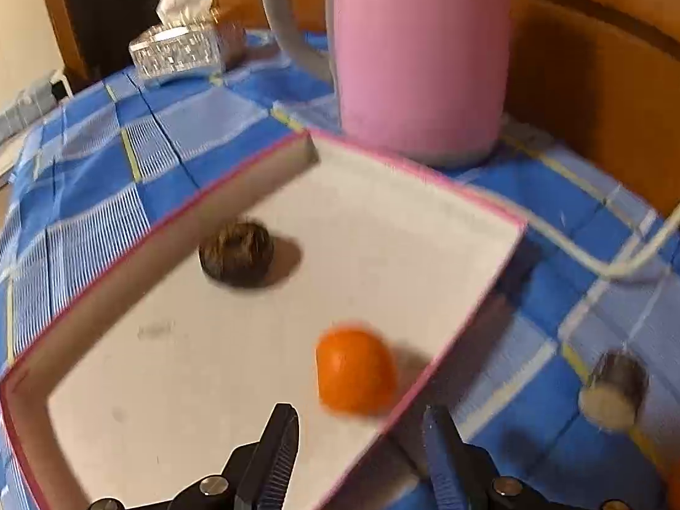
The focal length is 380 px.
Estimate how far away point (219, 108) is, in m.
0.390
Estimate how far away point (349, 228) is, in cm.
24.9
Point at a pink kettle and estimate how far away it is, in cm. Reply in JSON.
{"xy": [418, 18], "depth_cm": 19.0}
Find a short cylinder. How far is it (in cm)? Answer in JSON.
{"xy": [614, 387], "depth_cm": 15.3}
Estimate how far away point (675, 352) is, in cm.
19.3
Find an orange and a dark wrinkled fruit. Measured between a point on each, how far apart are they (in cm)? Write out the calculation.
Orange: pixel (356, 378), depth ≈ 15.9 cm
Dark wrinkled fruit: pixel (236, 251), depth ≈ 21.2 cm
Difference in the image plane ≈ 9.5 cm
Depth difference = 21.2 − 15.9 = 5.3 cm
Straight-line distance = √(difference in the image plane² + depth difference²) = √(9.5² + 5.3²) = 10.9 cm
